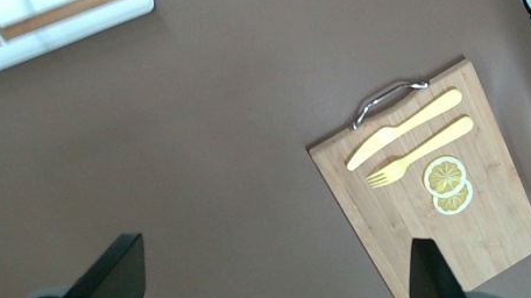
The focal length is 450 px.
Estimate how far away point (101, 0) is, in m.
0.397
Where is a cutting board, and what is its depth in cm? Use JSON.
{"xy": [487, 238], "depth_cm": 66.9}
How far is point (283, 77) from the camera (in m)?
0.556
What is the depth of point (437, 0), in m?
0.570
